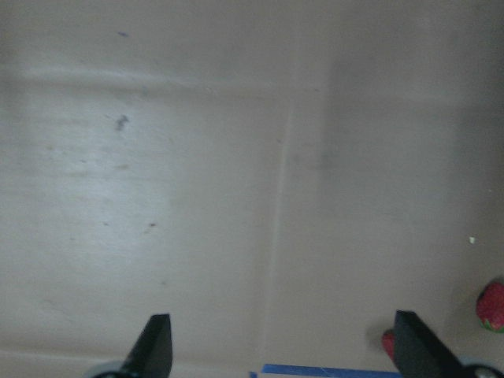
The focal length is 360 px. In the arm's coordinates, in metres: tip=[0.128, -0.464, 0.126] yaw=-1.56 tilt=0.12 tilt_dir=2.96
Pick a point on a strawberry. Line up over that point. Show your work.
Strawberry: pixel (491, 299)
Spot straight below the gripper: (273, 227)
Gap right in the image ≈ 0.172 m
Gap up in the image ≈ -0.059 m
Image right, in the arm's axes = (cos(yaw), sin(yaw)) = (cos(-1.56), sin(-1.56)) = (0.011, -1.000)
Image up, in the arm's axes = (-sin(yaw), cos(yaw)) = (1.000, 0.011)
Move = gap right × image right + gap up × image up = 0.172 × (0.011, -1.000) + (-0.059) × (1.000, 0.011) = (-0.057, -0.173) m
Target = tip + move = (0.128, -0.464) + (-0.057, -0.173) = (0.071, -0.637) m
Distance to move = √((-0.057)² + (-0.173)²) = 0.182 m
Lined up already (within 0.02 m)? 0.182 ≥ 0.02, so no
